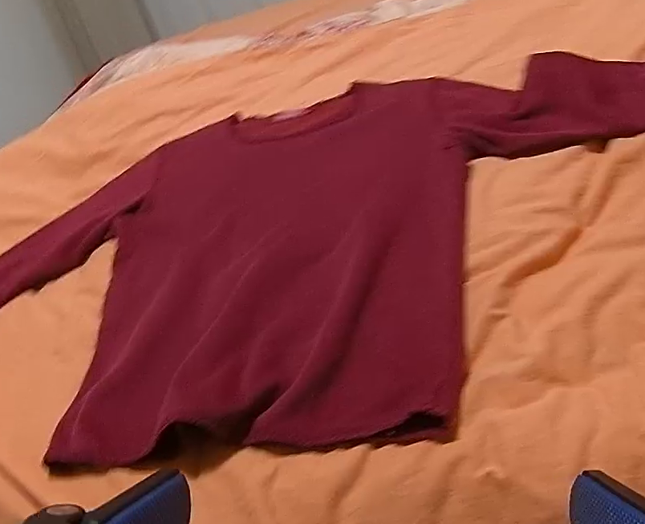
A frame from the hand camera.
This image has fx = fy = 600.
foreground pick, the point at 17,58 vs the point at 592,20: The point at 592,20.
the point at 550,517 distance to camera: 30.8 cm.
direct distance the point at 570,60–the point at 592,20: 20.3 cm.
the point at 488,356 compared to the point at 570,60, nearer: The point at 488,356.
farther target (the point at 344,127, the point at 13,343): The point at 344,127.
